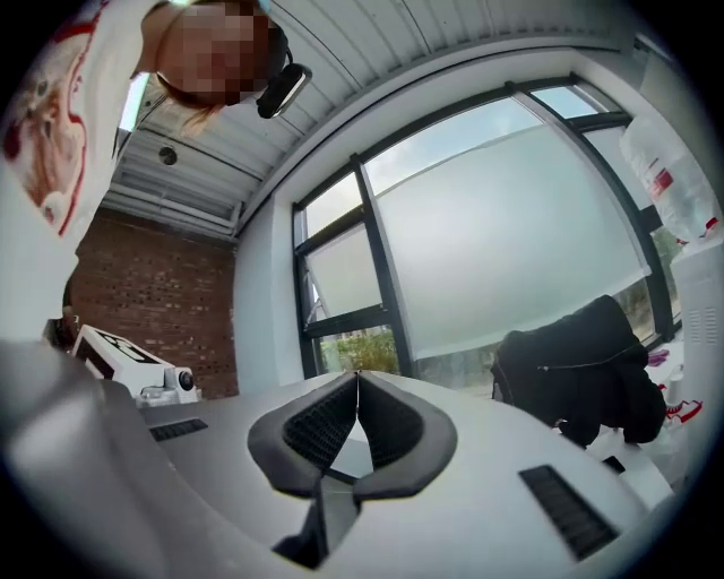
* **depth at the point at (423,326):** 101.3 centimeters
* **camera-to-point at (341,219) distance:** 146.8 centimeters
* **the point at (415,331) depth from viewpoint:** 103.2 centimeters
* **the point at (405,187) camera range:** 123.5 centimeters
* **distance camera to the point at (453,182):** 102.0 centimeters
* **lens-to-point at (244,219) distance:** 216.4 centimeters
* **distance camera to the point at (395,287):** 109.2 centimeters
